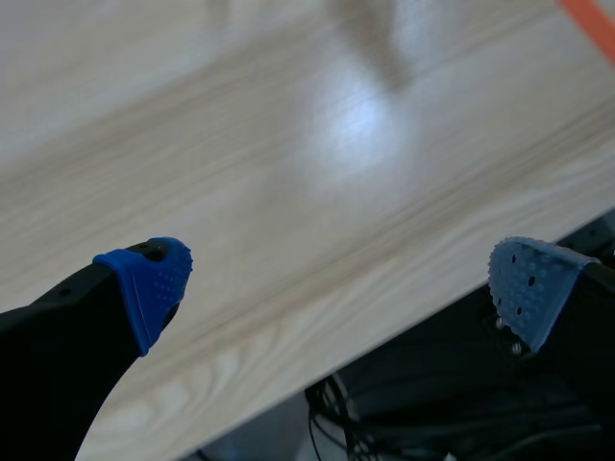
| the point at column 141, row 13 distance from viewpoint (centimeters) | 25.2 |
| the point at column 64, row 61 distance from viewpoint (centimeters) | 24.7 |
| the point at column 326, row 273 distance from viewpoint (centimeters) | 21.0 |
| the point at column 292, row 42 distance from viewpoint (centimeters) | 24.2 |
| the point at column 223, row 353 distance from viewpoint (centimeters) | 20.4 |
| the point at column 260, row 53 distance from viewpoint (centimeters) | 24.1 |
